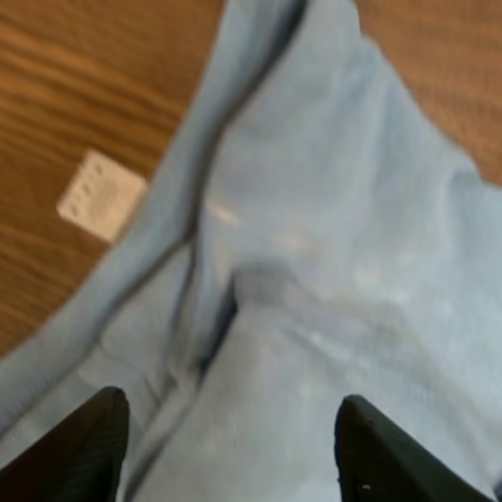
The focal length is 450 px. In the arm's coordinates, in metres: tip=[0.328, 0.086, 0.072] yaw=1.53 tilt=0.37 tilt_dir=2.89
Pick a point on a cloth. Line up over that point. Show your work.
Cloth: pixel (325, 271)
Going straight down, the gripper lands at: (217, 327)
Offset right in the image ≈ 0.040 m
Offset up in the image ≈ 0.021 m
Image right, in the arm's axes = (cos(yaw), sin(yaw)) = (cos(1.53), sin(1.53)) = (0.041, 0.999)
Image up, in the arm's axes = (-sin(yaw), cos(yaw)) = (-0.999, 0.041)
Move = offset right × image right + offset up × image up = 0.040 × (0.041, 0.999) + 0.021 × (-0.999, 0.041) = (-0.019, 0.041) m
New position = tip + move = (0.328, 0.086) + (-0.019, 0.041) = (0.309, 0.127) m
Length of the move = √((-0.019)² + 0.041²) = 0.045 m
Lined up before the move (within 0.02 m)? 0.045 ≥ 0.02, so no
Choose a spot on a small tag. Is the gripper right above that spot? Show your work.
Small tag: pixel (105, 190)
Going straight down, the gripper lands at: (217, 327)
Offset right in the image ≈ -0.041 m
Offset up in the image ≈ 0.049 m
Image right, in the arm's axes = (cos(yaw), sin(yaw)) = (cos(1.53), sin(1.53)) = (0.041, 0.999)
Image up, in the arm's axes = (-sin(yaw), cos(yaw)) = (-0.999, 0.041)
Move = offset right × image right + offset up × image up = -0.041 × (0.041, 0.999) + 0.049 × (-0.999, 0.041) = (-0.051, -0.039) m
New position = tip + move = (0.328, 0.086) + (-0.051, -0.039) = (0.277, 0.047) m
Length of the move = √((-0.051)² + (-0.039)²) = 0.064 m
Lined up (within 0.02 m)? 0.064 ≥ 0.02, so no
